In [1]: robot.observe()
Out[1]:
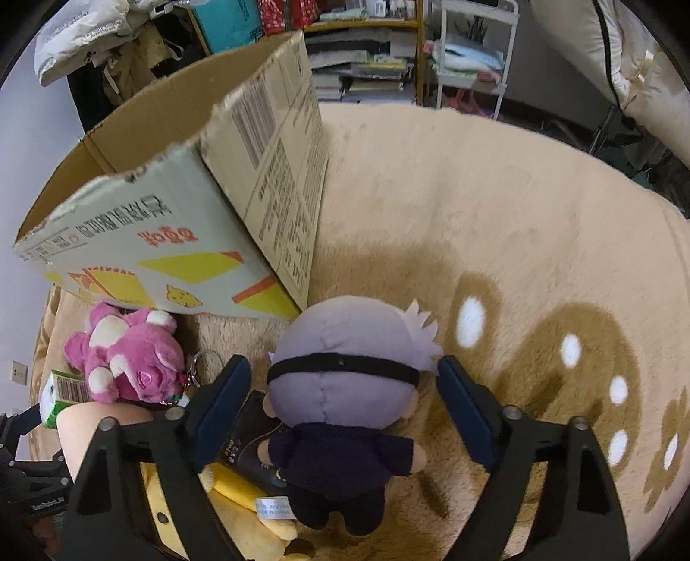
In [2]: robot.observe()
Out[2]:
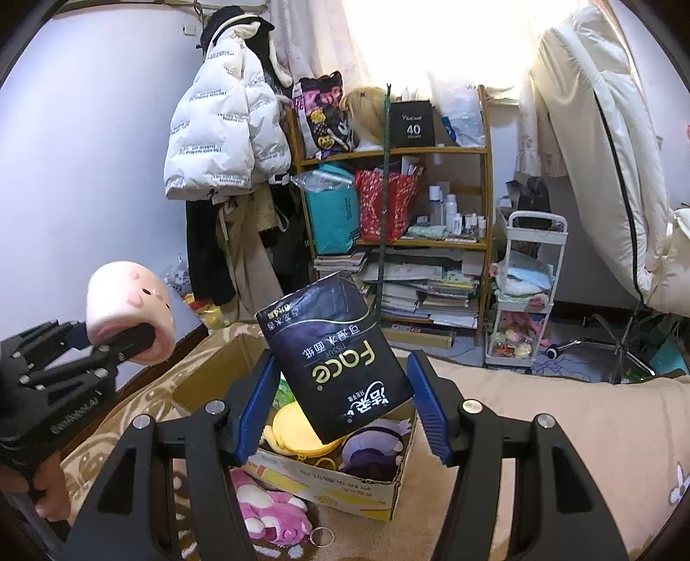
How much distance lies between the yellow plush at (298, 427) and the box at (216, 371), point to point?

approx. 12.2 centimetres

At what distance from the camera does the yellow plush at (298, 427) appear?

approx. 26.1 centimetres

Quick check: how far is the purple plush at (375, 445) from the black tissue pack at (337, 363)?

approx. 16.8 centimetres

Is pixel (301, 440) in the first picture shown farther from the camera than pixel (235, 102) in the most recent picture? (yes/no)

no

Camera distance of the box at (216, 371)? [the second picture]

approx. 29.1 centimetres

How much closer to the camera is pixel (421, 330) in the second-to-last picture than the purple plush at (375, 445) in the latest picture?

9.6 centimetres

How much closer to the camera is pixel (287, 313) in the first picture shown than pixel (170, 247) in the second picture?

87.0 centimetres

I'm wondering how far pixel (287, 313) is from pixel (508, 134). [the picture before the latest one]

approx. 27.7 centimetres

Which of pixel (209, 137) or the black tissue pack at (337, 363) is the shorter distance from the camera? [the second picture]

the black tissue pack at (337, 363)

